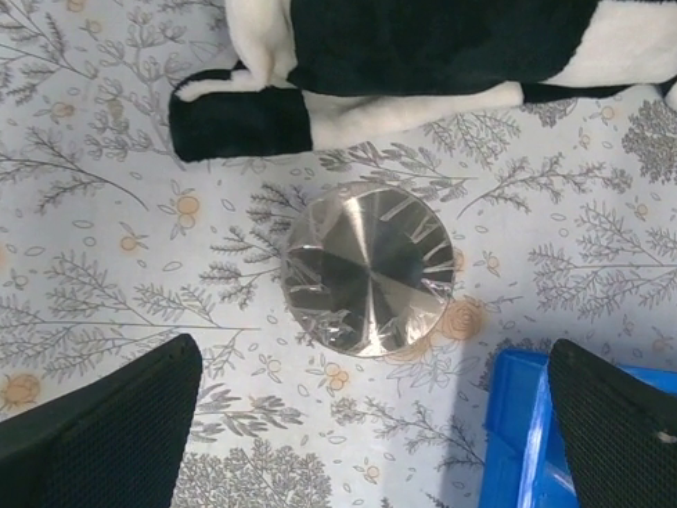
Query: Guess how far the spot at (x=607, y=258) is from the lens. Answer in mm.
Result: That's 401 millimeters.
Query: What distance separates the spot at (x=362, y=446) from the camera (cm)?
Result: Close to 38.1 centimeters.
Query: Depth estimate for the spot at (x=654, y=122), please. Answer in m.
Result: It's about 0.408 meters away.
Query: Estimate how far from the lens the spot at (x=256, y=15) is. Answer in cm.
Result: Depth: 31.0 centimeters.
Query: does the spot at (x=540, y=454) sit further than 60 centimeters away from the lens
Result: no
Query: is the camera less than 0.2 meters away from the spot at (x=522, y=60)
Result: no
